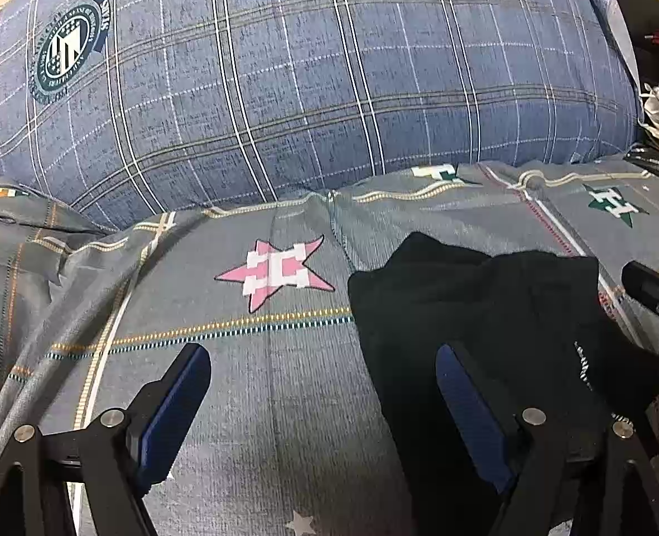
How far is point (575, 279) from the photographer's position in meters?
0.185

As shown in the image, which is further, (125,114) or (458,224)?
(125,114)

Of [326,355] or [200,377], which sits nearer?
[200,377]

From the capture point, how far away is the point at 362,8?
1.137 feet

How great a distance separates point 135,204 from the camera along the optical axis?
1.326ft

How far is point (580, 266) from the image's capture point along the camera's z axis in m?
0.193

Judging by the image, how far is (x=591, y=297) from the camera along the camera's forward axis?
17.7 centimetres

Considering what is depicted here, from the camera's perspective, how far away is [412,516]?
0.462 feet

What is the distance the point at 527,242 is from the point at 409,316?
7.19 inches

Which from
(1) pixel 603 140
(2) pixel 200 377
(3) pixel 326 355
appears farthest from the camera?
(1) pixel 603 140

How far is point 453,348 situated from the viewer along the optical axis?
0.347 ft

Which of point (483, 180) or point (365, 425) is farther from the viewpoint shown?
point (483, 180)

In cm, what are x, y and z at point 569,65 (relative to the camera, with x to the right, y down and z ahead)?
(40.8, -33.3, 39.6)

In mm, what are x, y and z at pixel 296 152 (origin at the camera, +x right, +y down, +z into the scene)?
(-41, -143, 411)

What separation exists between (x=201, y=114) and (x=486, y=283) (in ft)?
1.191

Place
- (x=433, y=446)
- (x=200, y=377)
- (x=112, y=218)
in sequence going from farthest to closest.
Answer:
1. (x=112, y=218)
2. (x=433, y=446)
3. (x=200, y=377)

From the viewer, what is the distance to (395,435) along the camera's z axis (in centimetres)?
14.9

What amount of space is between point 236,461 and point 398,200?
0.987ft

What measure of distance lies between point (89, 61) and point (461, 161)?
0.546 metres

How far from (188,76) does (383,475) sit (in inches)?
17.36

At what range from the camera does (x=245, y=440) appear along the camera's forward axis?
0.600 ft

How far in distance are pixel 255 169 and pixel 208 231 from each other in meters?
0.104

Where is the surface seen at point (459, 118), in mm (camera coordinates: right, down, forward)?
(179, -202, 415)
